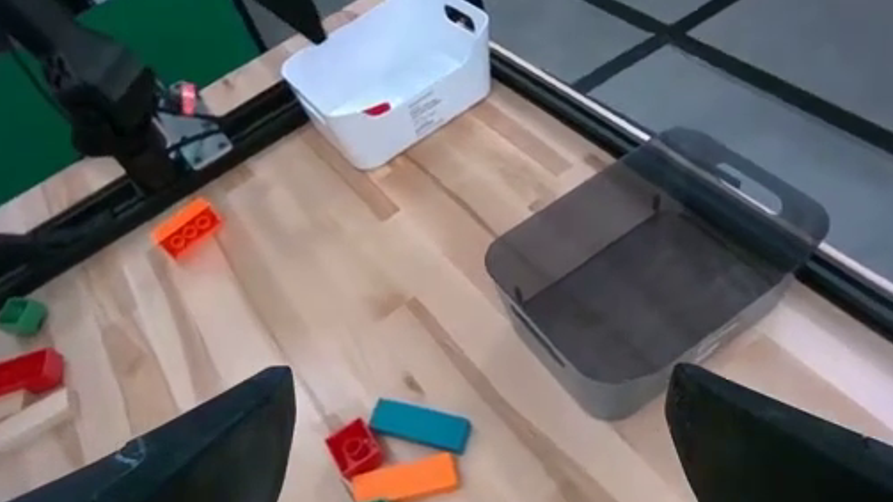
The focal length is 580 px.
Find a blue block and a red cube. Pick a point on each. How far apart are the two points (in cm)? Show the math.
Blue block: pixel (409, 423), depth ≈ 42.3 cm
Red cube: pixel (354, 444), depth ≈ 41.7 cm
Offset across the image ≈ 4.2 cm
Depth offset = 42.3 − 41.7 = 0.6 cm
Total distance = √(offset across the image² + depth offset²) = √(4.2² + 0.6²) = 4.2 cm
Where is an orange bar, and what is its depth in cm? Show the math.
Pixel: (425, 478)
Opposite edges: (354, 492), (455, 469)
Size in the image = √((455 − 354)² + (492 − 469)²) = 104 px
True size ≈ 7.2 cm
Distance from the camera = focal length × true size ÷ size in the image = 580 × 7.2 ÷ 104 = 40.2 cm
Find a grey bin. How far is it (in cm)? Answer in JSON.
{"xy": [645, 268], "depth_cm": 46.5}
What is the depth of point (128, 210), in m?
0.627
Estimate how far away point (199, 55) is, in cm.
150.7
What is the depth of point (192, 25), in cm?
145.4
